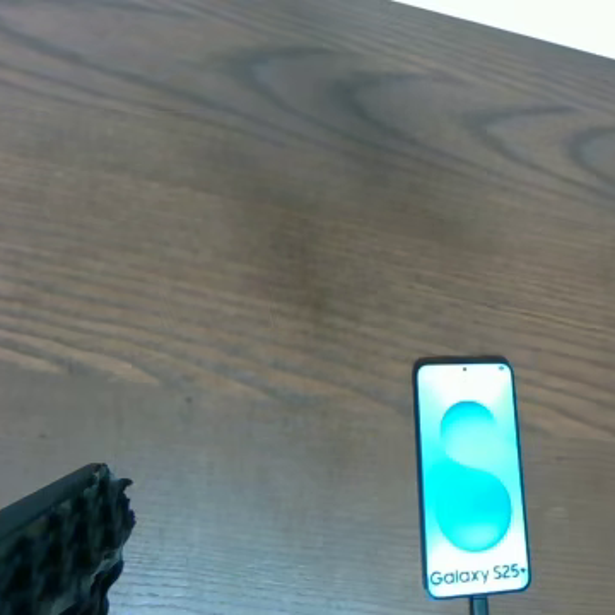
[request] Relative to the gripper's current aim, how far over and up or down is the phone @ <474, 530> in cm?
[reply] Relative to where the gripper currently aims, the phone @ <474, 530> lies 6.3 cm right and 23.2 cm down.
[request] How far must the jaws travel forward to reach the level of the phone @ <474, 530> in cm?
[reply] Along where the gripper points, the separation between its tips and the phone @ <474, 530> is 20.3 cm.
